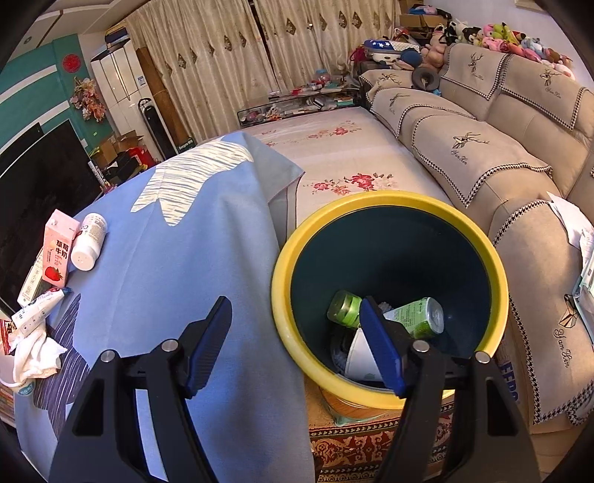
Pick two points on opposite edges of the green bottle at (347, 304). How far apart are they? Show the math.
Physical size ~ 4.8 cm
Opposite edges: (340, 324), (352, 293)
Size in the image = sqrt((352 - 340)**2 + (324 - 293)**2) = 33 px
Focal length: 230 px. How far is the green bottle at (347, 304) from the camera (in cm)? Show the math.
Depth = focal length * physical size / size in the image = 230 * 4.8 / 33 = 33.5 cm
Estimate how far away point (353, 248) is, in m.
0.29
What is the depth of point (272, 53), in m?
1.89
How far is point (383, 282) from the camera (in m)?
0.35
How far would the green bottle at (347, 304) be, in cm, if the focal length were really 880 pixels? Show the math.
Depth = focal length * physical size / size in the image = 880 * 4.8 / 33 = 128.0 cm
